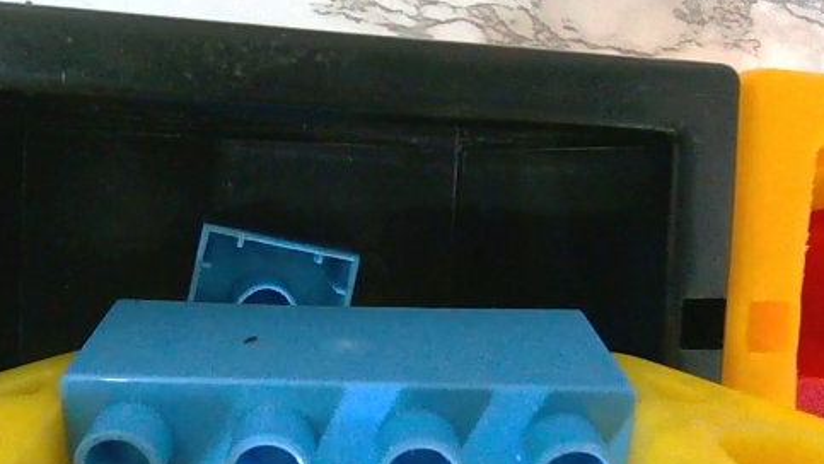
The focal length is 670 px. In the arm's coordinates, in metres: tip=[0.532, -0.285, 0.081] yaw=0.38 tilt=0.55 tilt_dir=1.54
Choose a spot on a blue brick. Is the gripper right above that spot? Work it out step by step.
Blue brick: pixel (350, 442)
Going straight down, the gripper lands at: (345, 391)
Error right in the image: about -0.004 m
Error up in the image: about 0.001 m
Image right, in the arm's axes = (cos(yaw), sin(yaw)) = (cos(0.38), sin(0.38)) = (0.929, 0.371)
Image up, in the arm's axes = (-sin(yaw), cos(yaw)) = (-0.371, 0.929)
Move = error right * image right + error up * image up = -0.004 * (0.929, 0.371) + 0.001 * (-0.371, 0.929) = (-0.004, -0.001) m
Goal = tip + move = (0.532, -0.285) + (-0.004, -0.001) = (0.528, -0.286) m
Distance to move = sqrt((-0.004)^2 + (-0.001)^2) = 0.004 m
Lined up (within 0.02 m)? 0.004 < 0.02, so yes
